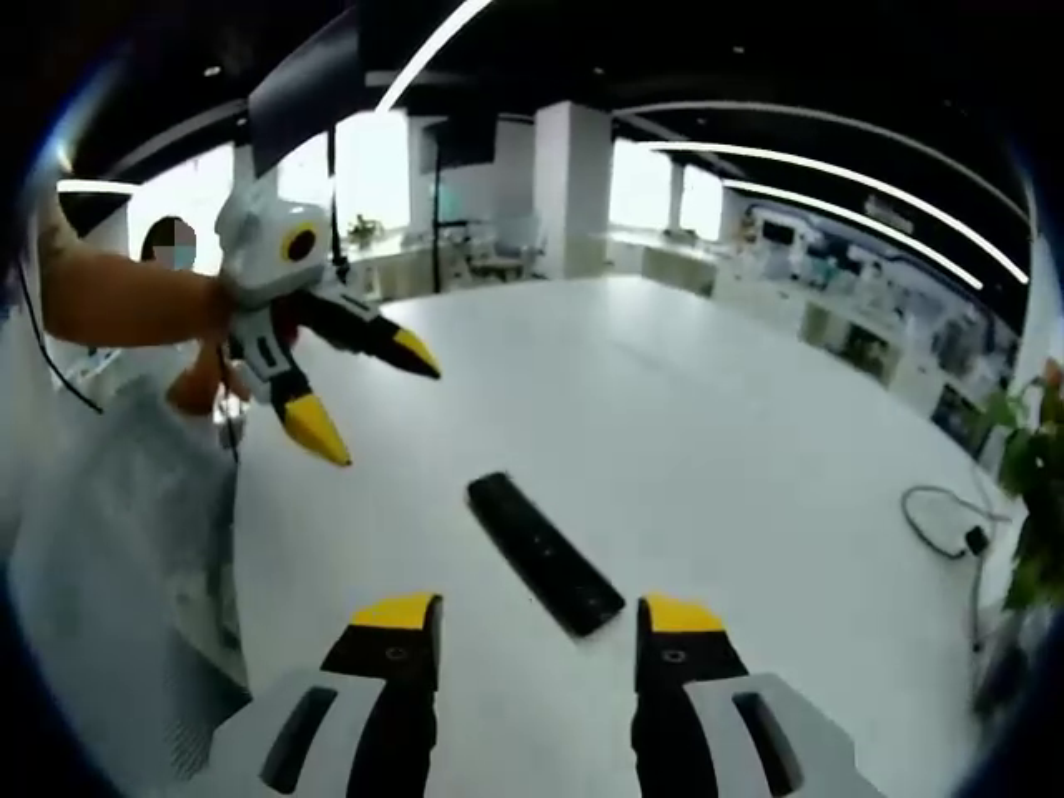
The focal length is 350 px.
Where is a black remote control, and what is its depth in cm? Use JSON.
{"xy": [562, 581], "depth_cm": 21.7}
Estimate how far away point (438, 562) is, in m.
0.24
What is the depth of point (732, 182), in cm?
343.6
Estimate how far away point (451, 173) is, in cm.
273.4
